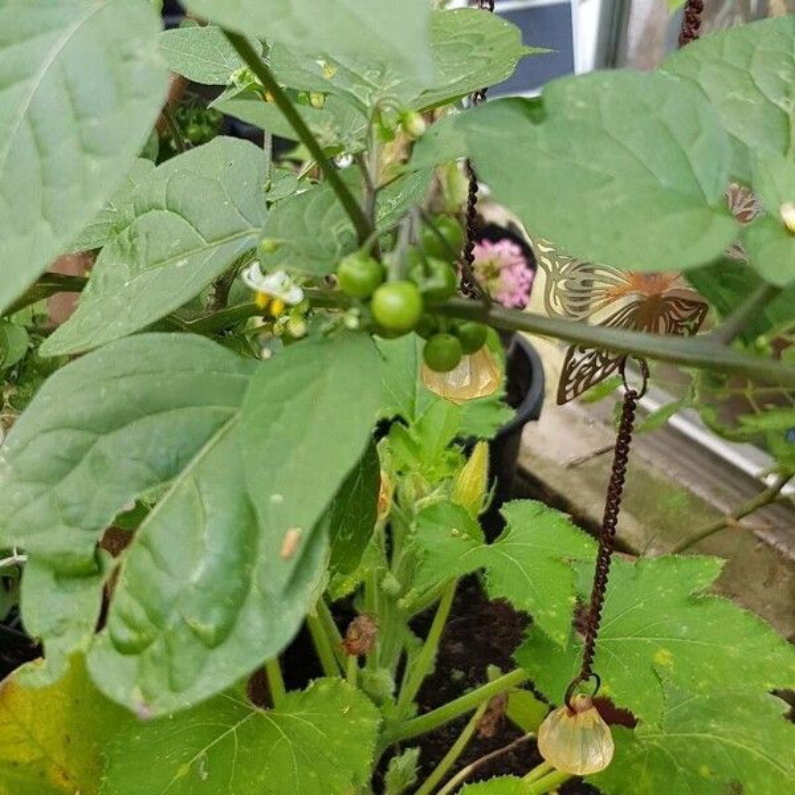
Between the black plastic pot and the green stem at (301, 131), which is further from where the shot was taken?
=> The black plastic pot.
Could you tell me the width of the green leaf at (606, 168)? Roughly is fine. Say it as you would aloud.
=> Four centimetres.
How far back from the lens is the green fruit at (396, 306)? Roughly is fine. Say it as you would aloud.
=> Twenty-six centimetres.
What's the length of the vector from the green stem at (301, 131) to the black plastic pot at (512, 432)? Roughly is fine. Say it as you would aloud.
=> Forty-four centimetres.
